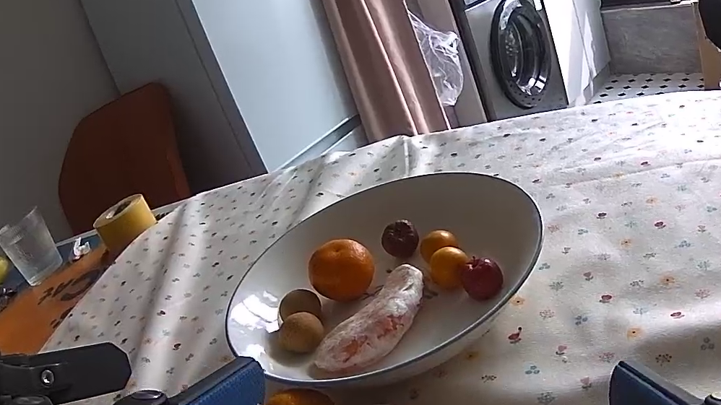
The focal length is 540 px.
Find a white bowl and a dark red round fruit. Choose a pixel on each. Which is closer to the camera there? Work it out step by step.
White bowl: pixel (489, 214), depth ≈ 36.2 cm
Dark red round fruit: pixel (481, 276), depth ≈ 31.5 cm
Comparison: 31.5 < 36.2
Answer: dark red round fruit
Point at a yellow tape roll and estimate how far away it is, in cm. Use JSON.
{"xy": [128, 217], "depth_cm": 61.1}
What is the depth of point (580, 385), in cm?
24.6
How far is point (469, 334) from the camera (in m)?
0.251
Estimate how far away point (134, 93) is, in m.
1.179
